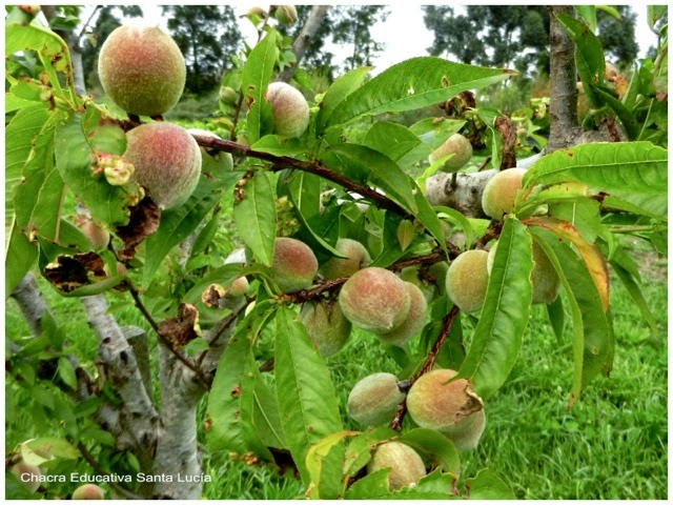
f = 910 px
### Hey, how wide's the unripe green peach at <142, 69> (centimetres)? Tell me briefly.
4.2 cm, roughly.

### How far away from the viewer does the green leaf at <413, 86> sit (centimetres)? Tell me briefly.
Its depth is about 47.1 cm.

